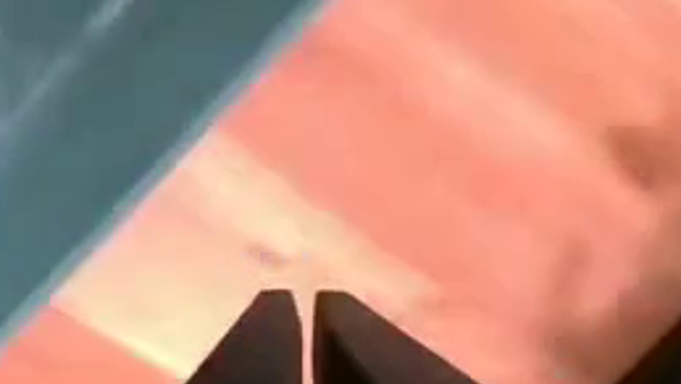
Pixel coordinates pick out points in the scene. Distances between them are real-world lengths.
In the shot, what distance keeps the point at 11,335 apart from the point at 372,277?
0.100 meters

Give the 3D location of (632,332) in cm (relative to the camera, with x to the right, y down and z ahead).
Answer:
(7.8, 3.8, 24.3)

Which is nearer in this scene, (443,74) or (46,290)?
(46,290)

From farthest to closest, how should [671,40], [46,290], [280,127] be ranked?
[671,40], [280,127], [46,290]

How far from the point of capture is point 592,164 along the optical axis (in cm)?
21.8

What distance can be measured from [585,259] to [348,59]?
0.282 feet

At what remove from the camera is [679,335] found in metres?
0.246

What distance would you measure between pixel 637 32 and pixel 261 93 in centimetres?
9.0

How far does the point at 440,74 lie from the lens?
197mm

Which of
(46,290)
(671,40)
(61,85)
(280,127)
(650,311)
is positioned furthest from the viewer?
(650,311)

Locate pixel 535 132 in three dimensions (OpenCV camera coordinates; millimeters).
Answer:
(45, -14, 210)

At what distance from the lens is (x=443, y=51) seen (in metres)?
0.195

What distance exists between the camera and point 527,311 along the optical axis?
0.756 feet

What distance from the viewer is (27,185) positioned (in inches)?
6.52

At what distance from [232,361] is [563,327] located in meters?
0.170

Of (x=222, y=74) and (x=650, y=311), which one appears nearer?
(x=222, y=74)

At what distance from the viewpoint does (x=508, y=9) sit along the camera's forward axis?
7.70 inches

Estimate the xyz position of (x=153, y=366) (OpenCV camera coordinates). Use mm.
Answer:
(-46, 42, 204)

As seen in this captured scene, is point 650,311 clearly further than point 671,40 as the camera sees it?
Yes

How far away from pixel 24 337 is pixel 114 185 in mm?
72

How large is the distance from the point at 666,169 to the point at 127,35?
13.9cm

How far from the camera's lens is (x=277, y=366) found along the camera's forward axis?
0.266 feet

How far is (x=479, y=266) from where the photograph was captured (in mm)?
221
